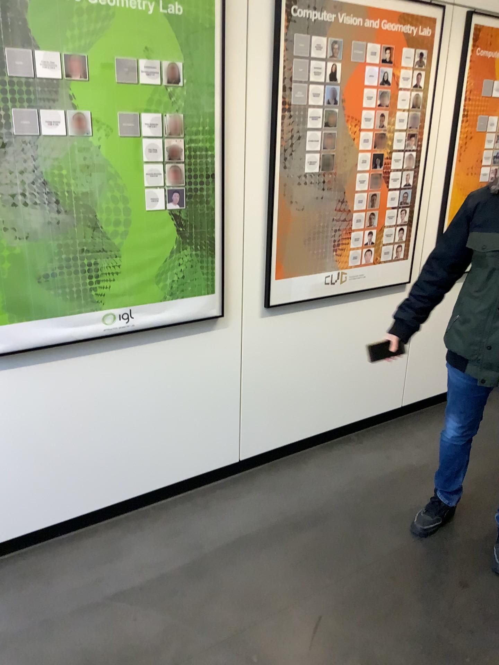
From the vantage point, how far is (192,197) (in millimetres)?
2119

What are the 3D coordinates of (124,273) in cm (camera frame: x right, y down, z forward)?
(-46, -19, 205)

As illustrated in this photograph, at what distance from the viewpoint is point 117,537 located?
7.42ft

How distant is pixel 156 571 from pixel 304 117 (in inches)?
74.6

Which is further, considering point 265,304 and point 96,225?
point 265,304

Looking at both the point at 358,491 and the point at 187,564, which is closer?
the point at 187,564

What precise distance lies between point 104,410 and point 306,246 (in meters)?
1.12

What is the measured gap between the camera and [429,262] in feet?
6.86

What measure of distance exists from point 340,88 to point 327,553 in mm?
1915

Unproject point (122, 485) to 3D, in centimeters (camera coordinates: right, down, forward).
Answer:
(-54, 68, 236)

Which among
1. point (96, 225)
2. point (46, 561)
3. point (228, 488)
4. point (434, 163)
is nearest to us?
point (96, 225)

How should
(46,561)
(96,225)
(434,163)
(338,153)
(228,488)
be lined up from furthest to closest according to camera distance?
(434,163)
(228,488)
(338,153)
(46,561)
(96,225)

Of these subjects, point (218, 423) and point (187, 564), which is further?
point (218, 423)

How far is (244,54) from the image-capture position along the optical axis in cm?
207

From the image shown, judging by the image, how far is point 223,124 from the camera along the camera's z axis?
6.92 feet

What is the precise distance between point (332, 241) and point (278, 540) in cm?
133

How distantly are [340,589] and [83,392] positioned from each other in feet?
3.98

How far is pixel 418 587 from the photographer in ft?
6.76

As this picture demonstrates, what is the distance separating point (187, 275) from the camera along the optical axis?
2203 mm

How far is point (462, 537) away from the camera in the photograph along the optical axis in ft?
7.60

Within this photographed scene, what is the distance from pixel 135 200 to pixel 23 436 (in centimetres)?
97

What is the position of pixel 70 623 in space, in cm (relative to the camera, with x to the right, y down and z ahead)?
(-60, 101, 187)

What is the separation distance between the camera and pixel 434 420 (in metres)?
3.28
